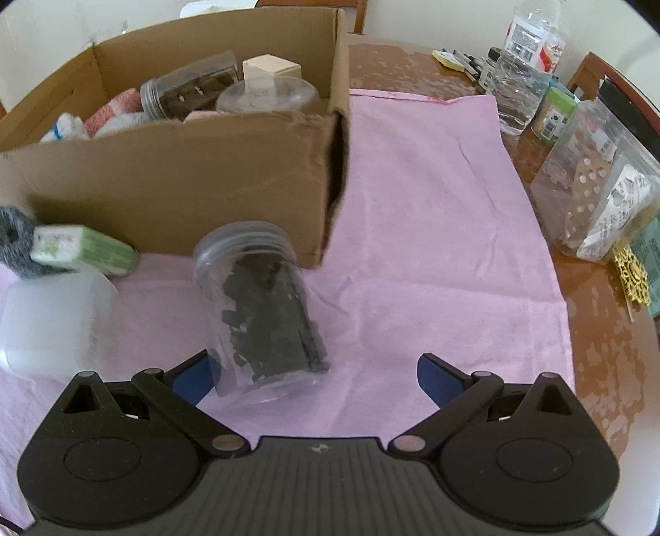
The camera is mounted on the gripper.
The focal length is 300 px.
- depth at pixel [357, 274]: 18.4 centimeters
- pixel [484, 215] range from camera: 21.7 centimeters
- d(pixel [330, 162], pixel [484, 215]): 16.3 centimeters
